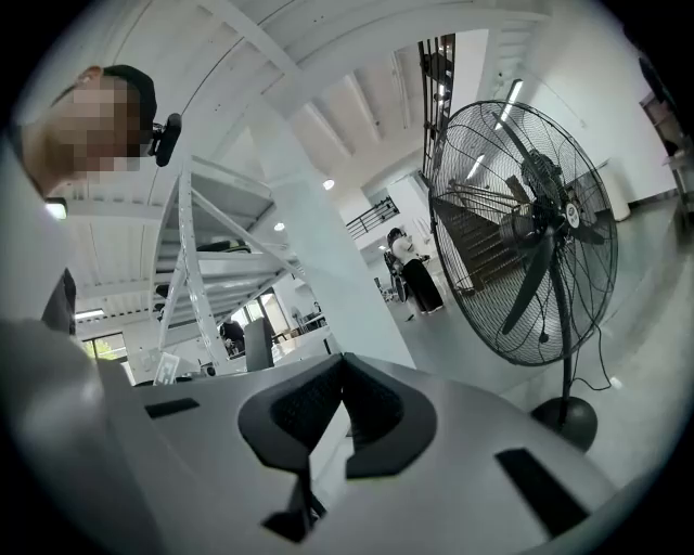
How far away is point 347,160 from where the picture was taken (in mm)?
5799

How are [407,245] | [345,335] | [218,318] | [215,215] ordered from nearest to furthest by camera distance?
[215,215], [345,335], [218,318], [407,245]

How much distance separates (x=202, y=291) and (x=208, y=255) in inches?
6.12

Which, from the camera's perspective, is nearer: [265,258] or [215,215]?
[215,215]

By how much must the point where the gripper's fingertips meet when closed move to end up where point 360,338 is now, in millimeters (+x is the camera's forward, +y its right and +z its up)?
(571, 64, -224)

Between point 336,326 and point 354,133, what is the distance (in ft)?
21.361

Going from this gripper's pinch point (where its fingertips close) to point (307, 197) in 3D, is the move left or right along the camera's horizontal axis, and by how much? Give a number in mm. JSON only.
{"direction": "left", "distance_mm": 185}

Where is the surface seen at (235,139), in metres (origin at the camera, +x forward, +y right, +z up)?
(1.020, -0.979, 1.191)

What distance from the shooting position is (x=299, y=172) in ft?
2.449

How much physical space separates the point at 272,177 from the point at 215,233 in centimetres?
54.5

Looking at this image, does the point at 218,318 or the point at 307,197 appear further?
the point at 218,318

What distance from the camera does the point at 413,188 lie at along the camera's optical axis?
226.7 cm

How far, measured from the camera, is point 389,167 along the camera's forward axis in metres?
5.484

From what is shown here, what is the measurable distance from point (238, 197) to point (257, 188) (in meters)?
0.128

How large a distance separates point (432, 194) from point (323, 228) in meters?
0.495

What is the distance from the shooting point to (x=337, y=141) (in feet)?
15.558

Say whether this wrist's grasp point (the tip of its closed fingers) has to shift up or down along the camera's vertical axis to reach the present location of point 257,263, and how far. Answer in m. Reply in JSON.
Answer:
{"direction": "up", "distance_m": 0.105}

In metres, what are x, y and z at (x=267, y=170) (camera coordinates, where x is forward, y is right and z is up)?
(0.801, -0.464, 0.605)

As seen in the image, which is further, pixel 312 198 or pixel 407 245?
pixel 407 245

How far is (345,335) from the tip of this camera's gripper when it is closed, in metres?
0.623

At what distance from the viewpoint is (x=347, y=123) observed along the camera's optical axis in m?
4.149

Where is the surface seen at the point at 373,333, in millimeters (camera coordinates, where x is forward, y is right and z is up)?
(671, 112, -251)

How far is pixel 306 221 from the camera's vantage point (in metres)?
0.736

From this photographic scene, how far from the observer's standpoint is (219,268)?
562 mm

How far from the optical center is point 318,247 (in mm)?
721

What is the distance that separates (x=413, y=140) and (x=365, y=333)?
6927mm

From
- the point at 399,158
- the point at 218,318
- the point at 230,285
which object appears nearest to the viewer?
the point at 230,285
